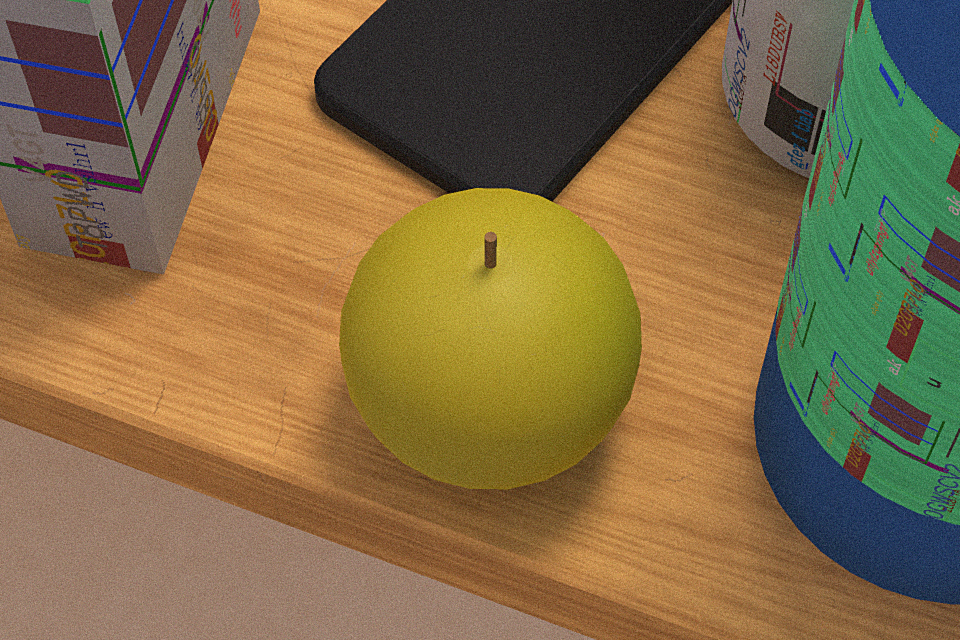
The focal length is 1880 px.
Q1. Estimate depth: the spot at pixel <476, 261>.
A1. 39.4 centimetres

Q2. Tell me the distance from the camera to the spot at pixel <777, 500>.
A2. 43.3 centimetres

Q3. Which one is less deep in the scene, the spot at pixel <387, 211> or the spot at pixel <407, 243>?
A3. the spot at pixel <407, 243>

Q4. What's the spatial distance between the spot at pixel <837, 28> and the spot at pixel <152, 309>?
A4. 17.6 centimetres

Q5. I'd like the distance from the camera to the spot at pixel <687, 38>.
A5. 49.4 centimetres

